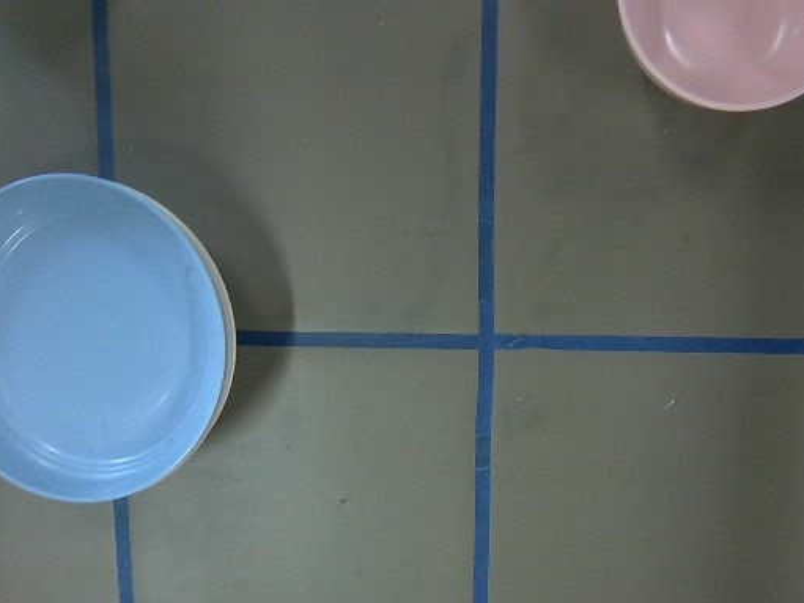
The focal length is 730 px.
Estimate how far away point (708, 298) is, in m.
0.464
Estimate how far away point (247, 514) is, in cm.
49.9
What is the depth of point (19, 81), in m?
0.467
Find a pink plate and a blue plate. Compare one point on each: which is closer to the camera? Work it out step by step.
Pink plate: at (718, 54), depth ≈ 43.5 cm
Blue plate: at (92, 337), depth ≈ 48.1 cm
Compare the depths: 43.5 < 48.1
Answer: pink plate
